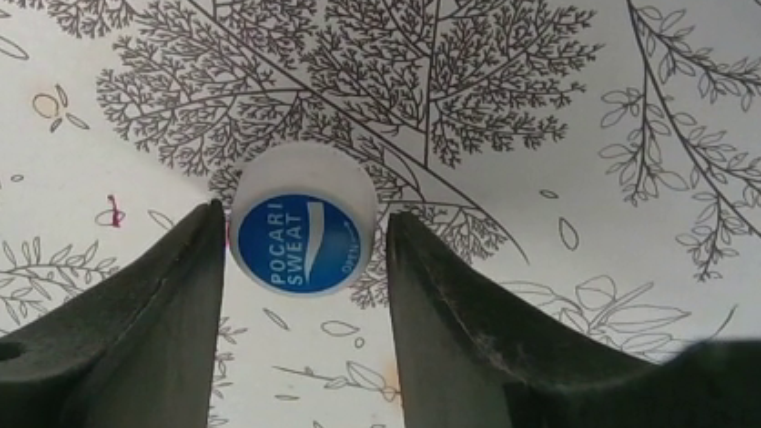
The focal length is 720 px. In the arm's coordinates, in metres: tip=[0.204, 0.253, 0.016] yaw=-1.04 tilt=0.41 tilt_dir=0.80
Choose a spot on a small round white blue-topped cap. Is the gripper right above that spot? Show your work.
Small round white blue-topped cap: pixel (299, 239)
Spot straight below the gripper: (304, 222)
Error right in the picture ≈ 0.001 m
Error up in the picture ≈ 0.004 m
Picture right, in the arm's axes = (cos(yaw), sin(yaw)) = (cos(-1.04), sin(-1.04)) = (0.506, -0.862)
Picture up, in the arm's axes = (-sin(yaw), cos(yaw)) = (0.862, 0.506)
Move = error right * picture right + error up * picture up = 0.001 * (0.506, -0.862) + 0.004 * (0.862, 0.506) = (0.004, 0.001) m
New position = tip + move = (0.204, 0.253) + (0.004, 0.001) = (0.208, 0.254) m
Length of the move = sqrt(0.004^2 + 0.001^2) = 0.004 m
Lined up (within 0.02 m)? 0.004 < 0.02, so yes
